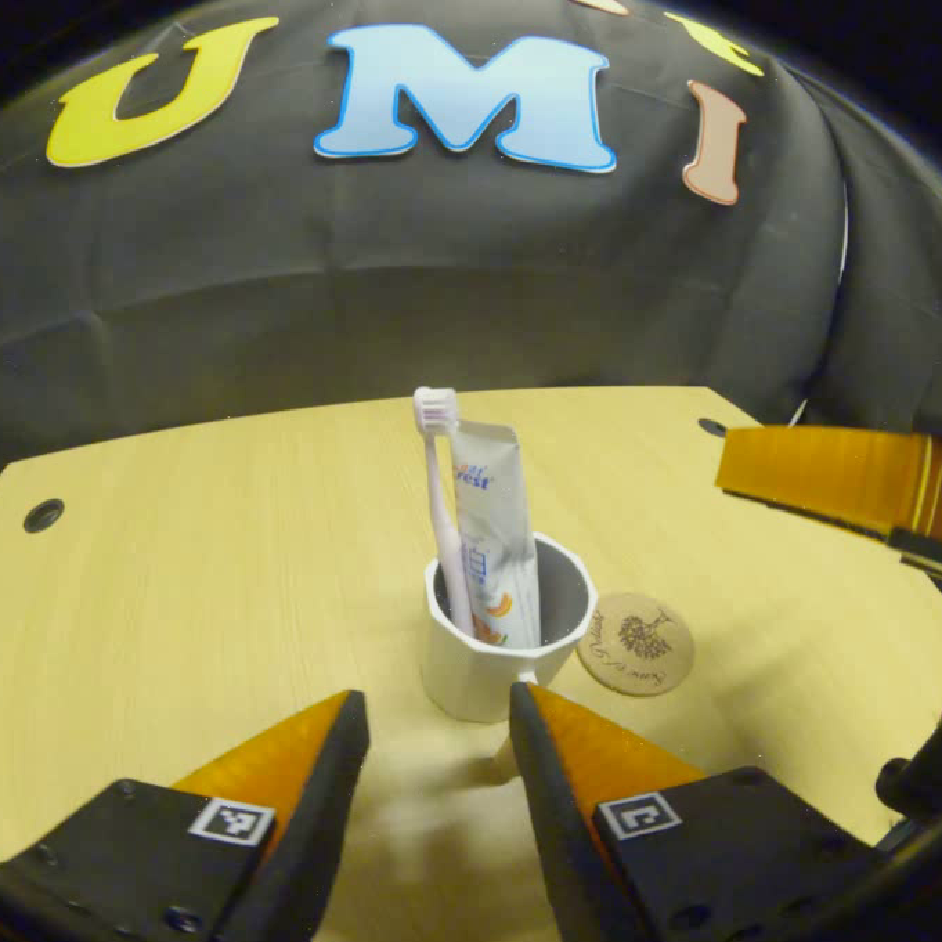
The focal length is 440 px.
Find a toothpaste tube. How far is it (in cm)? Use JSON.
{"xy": [500, 555], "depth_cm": 19.0}
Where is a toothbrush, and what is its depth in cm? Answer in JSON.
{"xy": [432, 399], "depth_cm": 16.6}
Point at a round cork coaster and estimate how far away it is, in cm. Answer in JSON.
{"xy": [635, 648], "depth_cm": 26.0}
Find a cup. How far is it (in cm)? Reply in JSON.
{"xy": [475, 668], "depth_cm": 17.6}
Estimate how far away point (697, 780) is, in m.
0.06
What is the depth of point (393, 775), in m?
0.20
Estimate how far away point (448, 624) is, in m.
0.17
